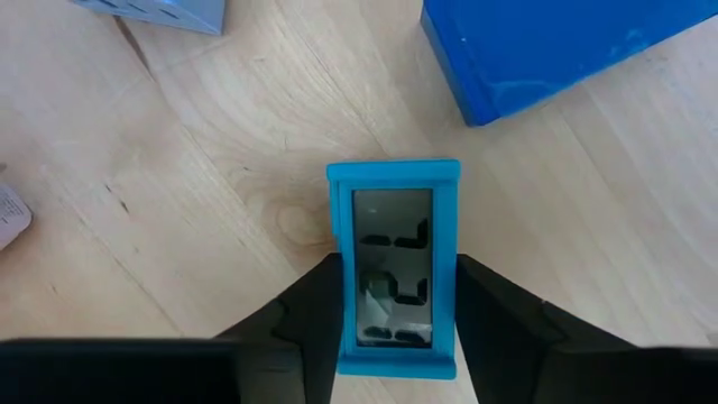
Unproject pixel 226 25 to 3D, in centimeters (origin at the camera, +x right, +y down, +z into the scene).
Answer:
(-4.2, -5.5, 11.1)

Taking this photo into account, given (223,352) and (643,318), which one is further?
(643,318)

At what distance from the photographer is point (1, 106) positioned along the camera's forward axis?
0.394 ft

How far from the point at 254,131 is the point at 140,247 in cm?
5.7

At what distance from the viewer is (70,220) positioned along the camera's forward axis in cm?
12.5

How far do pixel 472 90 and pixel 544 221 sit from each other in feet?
0.159

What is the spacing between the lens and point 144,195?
12.1 cm

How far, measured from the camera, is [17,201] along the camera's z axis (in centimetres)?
12.5

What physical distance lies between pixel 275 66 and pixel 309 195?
0.135ft

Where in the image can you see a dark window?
(395, 264)

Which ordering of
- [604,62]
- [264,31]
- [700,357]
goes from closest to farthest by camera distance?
[700,357] < [604,62] < [264,31]

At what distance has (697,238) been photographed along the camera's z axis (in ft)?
0.361

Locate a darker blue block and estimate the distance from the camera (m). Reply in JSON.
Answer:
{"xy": [551, 45], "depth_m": 0.090}

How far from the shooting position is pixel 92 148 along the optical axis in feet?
0.393

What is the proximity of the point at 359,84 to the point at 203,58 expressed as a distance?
0.050 metres

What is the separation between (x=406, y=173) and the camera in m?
0.096

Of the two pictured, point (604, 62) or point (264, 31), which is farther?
point (264, 31)

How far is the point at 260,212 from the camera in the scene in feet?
0.390

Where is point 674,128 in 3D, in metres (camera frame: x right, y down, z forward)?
(0.092, -0.023, 0.106)
